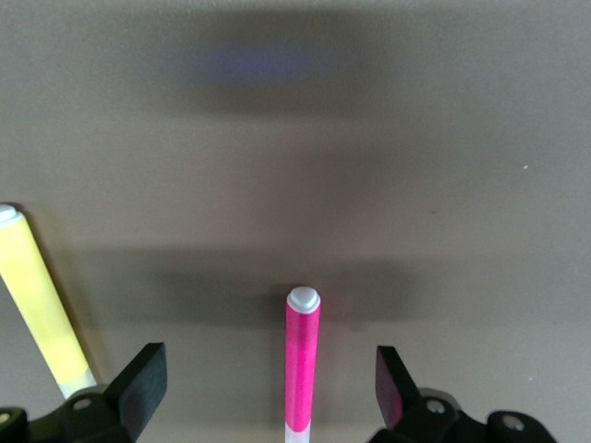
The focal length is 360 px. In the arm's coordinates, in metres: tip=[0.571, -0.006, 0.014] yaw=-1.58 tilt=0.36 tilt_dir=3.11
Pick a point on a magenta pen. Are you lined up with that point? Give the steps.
Magenta pen: pixel (302, 365)
Spot straight below the gripper: (276, 323)
Offset right in the image: about 0.012 m
Offset up in the image: about -0.018 m
Image right, in the arm's axes = (cos(yaw), sin(yaw)) = (cos(-1.58), sin(-1.58)) = (-0.009, -1.000)
Image up, in the arm's axes = (-sin(yaw), cos(yaw)) = (1.000, -0.009)
Move = offset right * image right + offset up * image up = 0.012 * (-0.009, -1.000) + (-0.018) * (1.000, -0.009) = (-0.018, -0.012) m
Target = tip + move = (0.571, -0.006) + (-0.018, -0.012) = (0.553, -0.018) m
Length of the move = sqrt((-0.018)^2 + (-0.012)^2) = 0.022 m
Lined up (within 0.02 m)? 0.022 >= 0.02, so no
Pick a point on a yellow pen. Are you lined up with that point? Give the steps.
Yellow pen: pixel (42, 309)
Spot straight below the gripper: (276, 323)
Offset right in the image: about -0.107 m
Offset up in the image: about 0.019 m
Image right, in the arm's axes = (cos(yaw), sin(yaw)) = (cos(-1.58), sin(-1.58)) = (-0.009, -1.000)
Image up, in the arm's axes = (-sin(yaw), cos(yaw)) = (1.000, -0.009)
Move = offset right * image right + offset up * image up = -0.107 * (-0.009, -1.000) + 0.019 * (1.000, -0.009) = (0.020, 0.107) m
Target = tip + move = (0.571, -0.006) + (0.020, 0.107) = (0.591, 0.101) m
Length of the move = sqrt(0.020^2 + 0.107^2) = 0.109 m
Lined up (within 0.02 m)? 0.109 >= 0.02, so no
